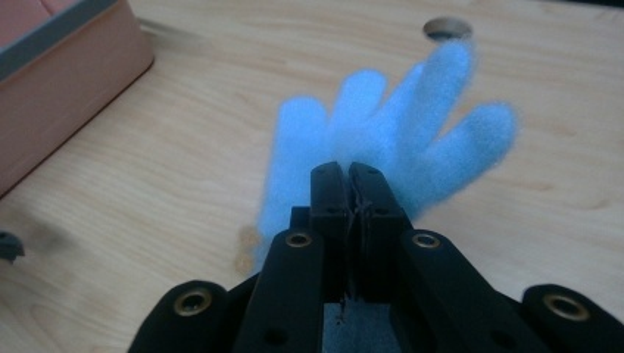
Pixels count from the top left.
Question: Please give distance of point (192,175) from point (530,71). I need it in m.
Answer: approx 0.316 meters

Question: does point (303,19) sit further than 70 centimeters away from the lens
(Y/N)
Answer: N

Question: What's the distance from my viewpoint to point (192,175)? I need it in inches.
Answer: 10.3 inches or so.

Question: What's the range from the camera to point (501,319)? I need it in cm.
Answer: Close to 5.0 centimeters.

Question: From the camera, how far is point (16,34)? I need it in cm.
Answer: Its depth is about 37.2 centimeters.

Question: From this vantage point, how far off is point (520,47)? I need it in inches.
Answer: Estimated at 12.2 inches.

